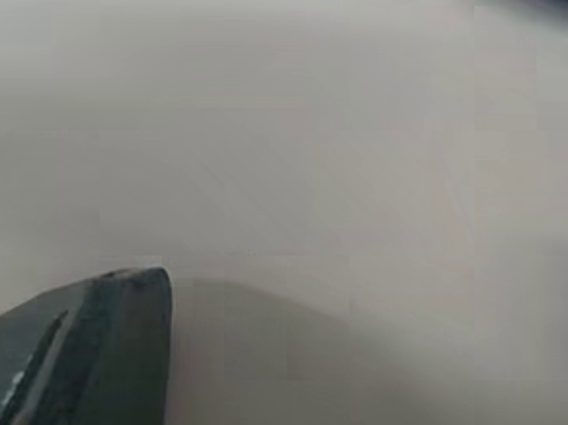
The camera is separated from the surface at <330, 301> by 10.3 centimetres.
From the camera's viewpoint, the closer of the surface at <553, 6> and the surface at <535, 418> is the surface at <535, 418>.
In the depth comparison of the surface at <543, 309> and the surface at <112, 353>, the closer one is the surface at <112, 353>.
The surface at <410, 322> is at a depth of 10.2 centimetres.
From the lens, the surface at <508, 248> is about 10.7 centimetres away.
